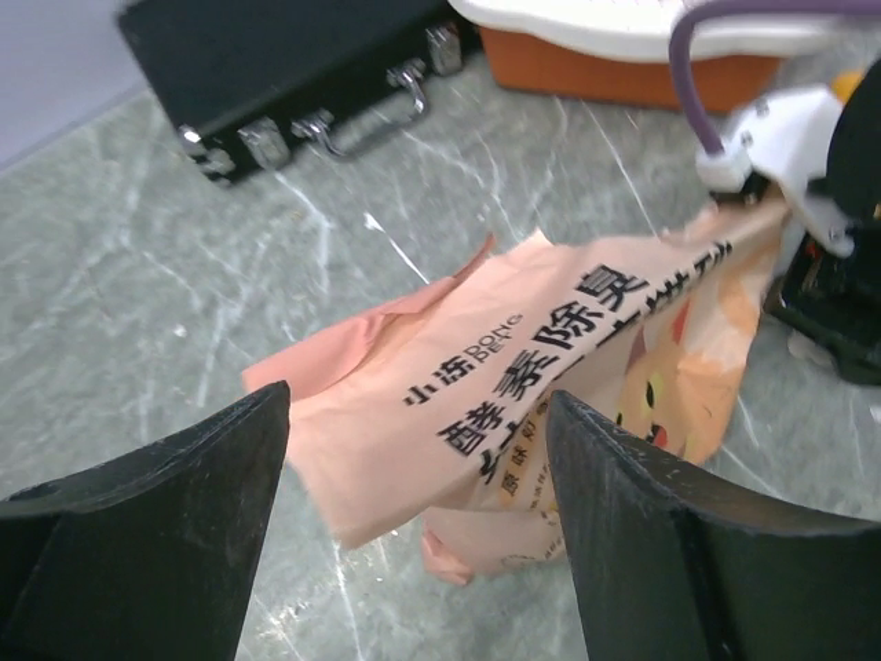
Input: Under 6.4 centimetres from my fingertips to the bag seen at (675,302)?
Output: nope
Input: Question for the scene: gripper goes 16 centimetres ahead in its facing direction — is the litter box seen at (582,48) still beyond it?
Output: yep
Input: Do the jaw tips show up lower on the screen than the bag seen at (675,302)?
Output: Yep.
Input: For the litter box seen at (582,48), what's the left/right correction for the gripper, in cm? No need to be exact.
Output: 10 centimetres right or so.
